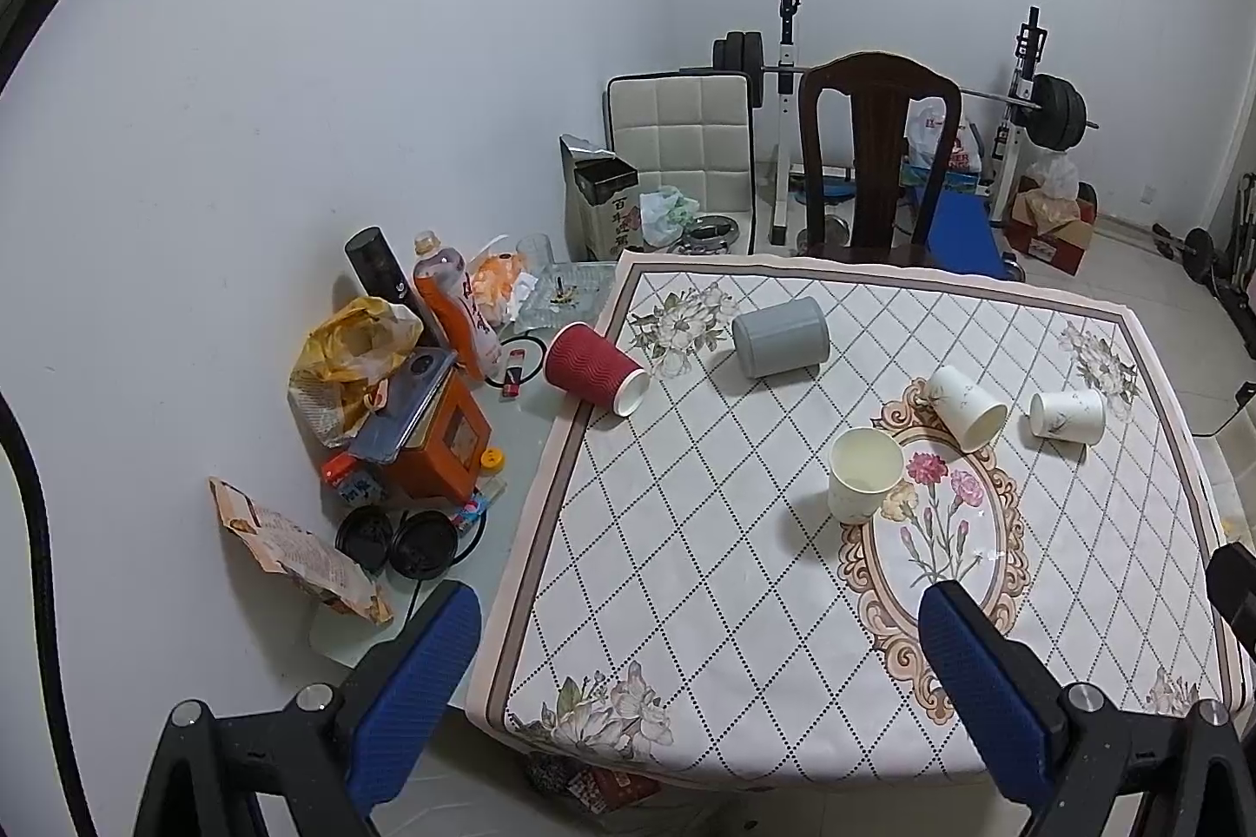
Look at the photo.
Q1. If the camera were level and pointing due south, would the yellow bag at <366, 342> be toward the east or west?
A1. East

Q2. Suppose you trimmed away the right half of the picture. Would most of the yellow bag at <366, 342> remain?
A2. Yes

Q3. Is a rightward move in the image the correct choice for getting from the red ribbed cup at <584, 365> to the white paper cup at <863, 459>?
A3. Yes

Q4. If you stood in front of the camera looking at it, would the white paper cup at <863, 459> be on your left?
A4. Yes

